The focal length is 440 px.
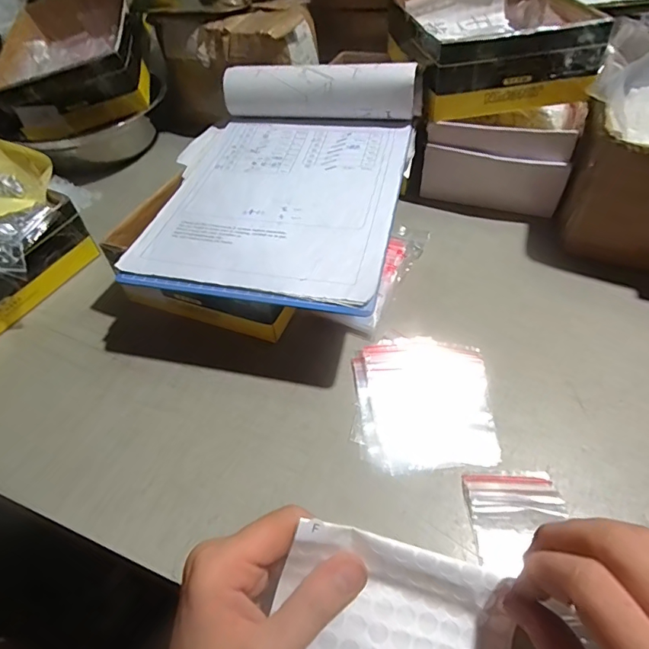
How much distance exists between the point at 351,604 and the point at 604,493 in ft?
0.630

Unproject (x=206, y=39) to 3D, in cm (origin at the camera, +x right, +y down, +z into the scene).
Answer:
(-15.6, -37.7, 58.2)

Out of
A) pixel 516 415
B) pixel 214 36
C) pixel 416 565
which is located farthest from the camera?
pixel 214 36

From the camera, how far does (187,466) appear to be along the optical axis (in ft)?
1.084

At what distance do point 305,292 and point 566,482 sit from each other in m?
0.229

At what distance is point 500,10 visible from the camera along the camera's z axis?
0.586m

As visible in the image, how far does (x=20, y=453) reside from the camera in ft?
1.135

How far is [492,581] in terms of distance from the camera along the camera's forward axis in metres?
0.224

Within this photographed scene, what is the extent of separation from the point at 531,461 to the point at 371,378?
0.132 meters

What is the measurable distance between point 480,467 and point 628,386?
0.482 feet

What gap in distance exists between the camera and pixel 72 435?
35.3 centimetres

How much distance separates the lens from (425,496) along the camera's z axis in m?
0.304

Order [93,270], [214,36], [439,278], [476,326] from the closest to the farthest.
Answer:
1. [476,326]
2. [439,278]
3. [93,270]
4. [214,36]

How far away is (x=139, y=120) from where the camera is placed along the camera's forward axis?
1.979 feet

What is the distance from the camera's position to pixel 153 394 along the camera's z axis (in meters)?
0.374

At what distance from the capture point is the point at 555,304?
1.367ft

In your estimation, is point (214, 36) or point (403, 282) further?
point (214, 36)

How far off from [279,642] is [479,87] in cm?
50.1

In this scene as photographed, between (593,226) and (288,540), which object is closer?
(288,540)

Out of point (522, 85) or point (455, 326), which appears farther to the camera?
point (522, 85)

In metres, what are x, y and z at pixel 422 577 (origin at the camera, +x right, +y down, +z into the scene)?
(0.050, 0.130, 0.226)

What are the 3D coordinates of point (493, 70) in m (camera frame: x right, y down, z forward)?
(0.170, -0.256, 0.444)

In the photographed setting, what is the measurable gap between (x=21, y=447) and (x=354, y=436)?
26.3 cm
